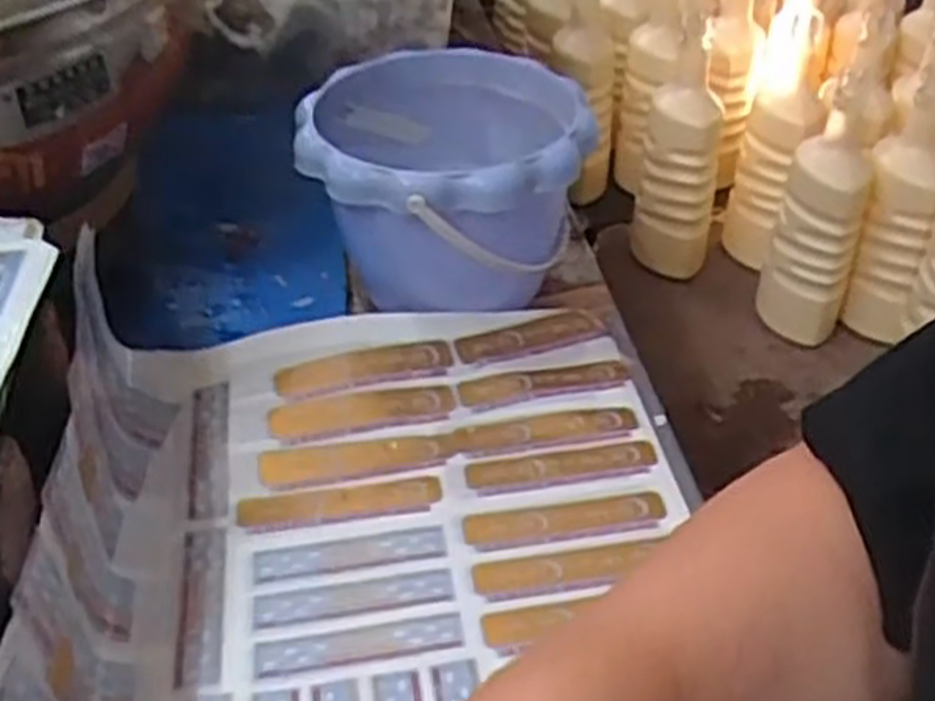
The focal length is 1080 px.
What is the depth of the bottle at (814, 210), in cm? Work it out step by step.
Endpoints: (860, 75), (787, 339)
Actual size: about 26.8 cm
Size in the image = sqrt((860 - 787)^2 + (339 - 75)^2) = 274 px
Distance from the camera = focal length * actual size / size in the image = 1080 * 26.8 / 274 = 105.6 cm
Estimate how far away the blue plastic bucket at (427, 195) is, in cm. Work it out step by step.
Endpoints: (293, 137), (598, 137)
Actual size: about 17.4 cm
Size in the image = 598 - 293 = 305 px
Distance from the camera = focal length * actual size / size in the image = 1080 * 17.4 / 305 = 61.6 cm
